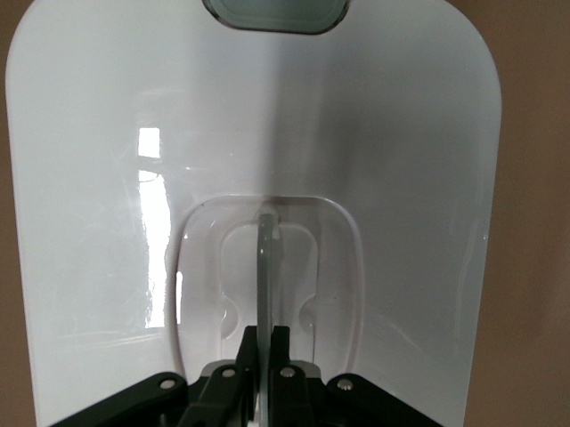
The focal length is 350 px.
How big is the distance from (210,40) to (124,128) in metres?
0.058

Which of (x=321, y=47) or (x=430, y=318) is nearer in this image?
(x=321, y=47)

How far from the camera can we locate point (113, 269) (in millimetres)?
171

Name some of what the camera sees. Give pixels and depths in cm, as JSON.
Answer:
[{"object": "thin upright handle", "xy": [266, 267], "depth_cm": 16.6}]

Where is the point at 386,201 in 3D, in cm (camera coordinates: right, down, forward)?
(5.1, -0.8, 18.1)

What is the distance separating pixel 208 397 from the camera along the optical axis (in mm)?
99

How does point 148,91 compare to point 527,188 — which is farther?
point 527,188

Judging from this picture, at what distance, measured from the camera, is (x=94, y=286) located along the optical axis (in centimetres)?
17.1

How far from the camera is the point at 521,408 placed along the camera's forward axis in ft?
0.698

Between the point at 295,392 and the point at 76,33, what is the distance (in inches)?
6.84

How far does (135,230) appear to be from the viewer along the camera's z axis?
0.169 meters

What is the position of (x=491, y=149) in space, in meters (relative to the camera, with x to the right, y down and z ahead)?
(0.109, -0.036, 0.183)

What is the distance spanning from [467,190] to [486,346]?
0.310ft

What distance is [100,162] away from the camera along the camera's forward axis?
0.163 metres

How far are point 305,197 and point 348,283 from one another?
5.2 centimetres

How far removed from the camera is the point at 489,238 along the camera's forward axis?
0.191 metres

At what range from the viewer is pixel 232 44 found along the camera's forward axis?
0.161 m
